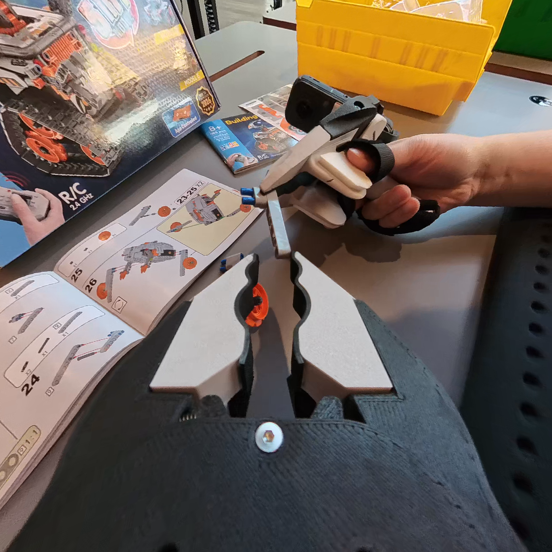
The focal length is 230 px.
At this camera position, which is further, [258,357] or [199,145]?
[199,145]

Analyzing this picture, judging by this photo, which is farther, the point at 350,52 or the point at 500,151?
the point at 350,52

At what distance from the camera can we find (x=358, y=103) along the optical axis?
177mm

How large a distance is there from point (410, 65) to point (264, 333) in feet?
1.44

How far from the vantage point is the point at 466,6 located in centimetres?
34.9

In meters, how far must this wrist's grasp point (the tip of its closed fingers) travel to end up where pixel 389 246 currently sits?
0.15

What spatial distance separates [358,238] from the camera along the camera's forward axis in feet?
0.81

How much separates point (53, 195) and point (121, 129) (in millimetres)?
96

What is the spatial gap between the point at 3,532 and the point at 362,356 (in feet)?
0.76

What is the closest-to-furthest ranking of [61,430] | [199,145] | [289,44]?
[61,430]
[199,145]
[289,44]

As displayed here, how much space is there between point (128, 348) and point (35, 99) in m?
0.22

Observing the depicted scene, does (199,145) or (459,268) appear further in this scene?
(199,145)

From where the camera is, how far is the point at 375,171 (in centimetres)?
17.3

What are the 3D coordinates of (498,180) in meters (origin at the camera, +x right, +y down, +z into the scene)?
(0.198, -0.085, 0.206)

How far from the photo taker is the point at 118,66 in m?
0.23

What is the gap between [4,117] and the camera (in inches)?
7.23

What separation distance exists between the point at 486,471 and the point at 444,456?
14.2cm

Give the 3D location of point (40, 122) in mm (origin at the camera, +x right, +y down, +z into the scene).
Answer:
(-202, -132, 199)

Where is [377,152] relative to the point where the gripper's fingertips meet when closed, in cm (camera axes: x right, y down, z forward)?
(7.5, -7.5, 1.5)

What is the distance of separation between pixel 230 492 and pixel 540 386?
22.1 centimetres

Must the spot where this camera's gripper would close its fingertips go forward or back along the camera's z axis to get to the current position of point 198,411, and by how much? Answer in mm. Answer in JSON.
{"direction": "back", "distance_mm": 95}

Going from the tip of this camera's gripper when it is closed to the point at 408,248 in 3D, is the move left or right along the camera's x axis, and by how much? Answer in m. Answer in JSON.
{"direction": "right", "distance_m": 0.138}

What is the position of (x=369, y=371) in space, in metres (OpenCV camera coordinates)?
(0.027, 0.028, 0.068)

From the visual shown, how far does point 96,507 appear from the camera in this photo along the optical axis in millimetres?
41

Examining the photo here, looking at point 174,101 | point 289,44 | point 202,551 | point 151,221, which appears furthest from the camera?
point 289,44

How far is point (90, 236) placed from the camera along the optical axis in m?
0.23

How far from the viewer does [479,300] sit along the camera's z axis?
21.1cm
